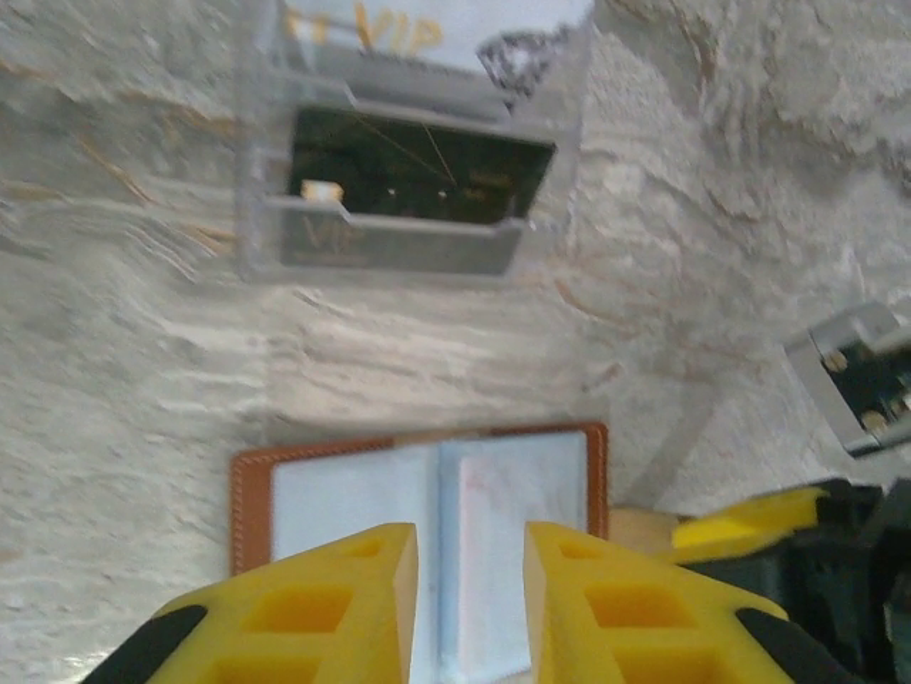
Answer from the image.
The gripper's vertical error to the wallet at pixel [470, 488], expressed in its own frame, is 2.8 inches down.
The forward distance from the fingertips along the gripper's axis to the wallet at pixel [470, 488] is 4.0 inches.
